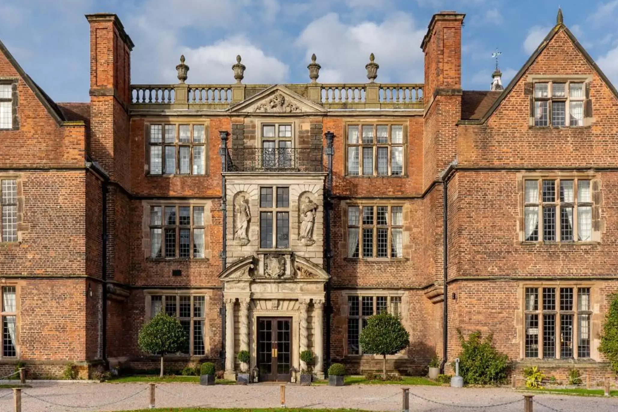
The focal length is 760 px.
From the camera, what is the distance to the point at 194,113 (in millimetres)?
26892

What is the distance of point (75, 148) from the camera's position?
2284 cm

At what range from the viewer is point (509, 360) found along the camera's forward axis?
75.3 ft

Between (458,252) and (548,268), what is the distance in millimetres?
2745

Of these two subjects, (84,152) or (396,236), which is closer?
(84,152)

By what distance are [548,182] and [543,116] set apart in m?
2.07

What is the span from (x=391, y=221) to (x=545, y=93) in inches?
268

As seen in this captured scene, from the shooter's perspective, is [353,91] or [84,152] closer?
[84,152]

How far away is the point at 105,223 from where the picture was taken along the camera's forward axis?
80.2 feet

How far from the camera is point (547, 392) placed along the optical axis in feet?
69.6

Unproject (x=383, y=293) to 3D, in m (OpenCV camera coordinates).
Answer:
(2.59, 3.03, 26.84)

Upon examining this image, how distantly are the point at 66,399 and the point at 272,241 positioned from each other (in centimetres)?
929

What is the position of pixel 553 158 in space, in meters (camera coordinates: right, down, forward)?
(7.47, -1.48, 23.62)

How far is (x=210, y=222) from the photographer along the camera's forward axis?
26783mm

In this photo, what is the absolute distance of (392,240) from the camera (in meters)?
27.1

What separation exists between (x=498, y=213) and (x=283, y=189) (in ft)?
22.9

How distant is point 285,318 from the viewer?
979 inches

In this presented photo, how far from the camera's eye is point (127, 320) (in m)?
26.3

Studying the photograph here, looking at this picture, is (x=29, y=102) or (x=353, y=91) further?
(x=353, y=91)

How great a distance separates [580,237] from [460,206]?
12.5 feet

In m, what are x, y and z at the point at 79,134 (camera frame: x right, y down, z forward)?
(-7.01, -2.20, 22.84)
